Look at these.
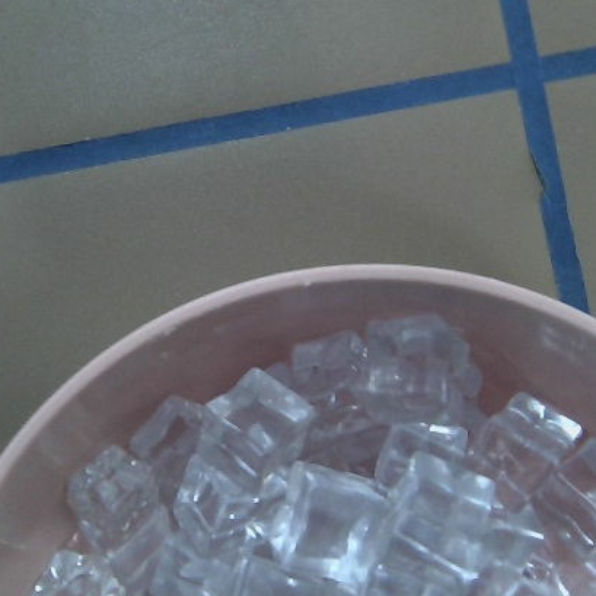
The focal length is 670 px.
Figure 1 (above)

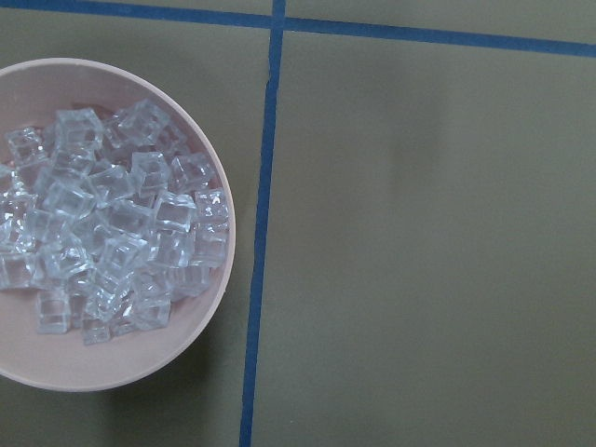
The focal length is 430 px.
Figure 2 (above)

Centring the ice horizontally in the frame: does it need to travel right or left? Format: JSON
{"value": "right"}
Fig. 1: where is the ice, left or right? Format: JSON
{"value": "right"}
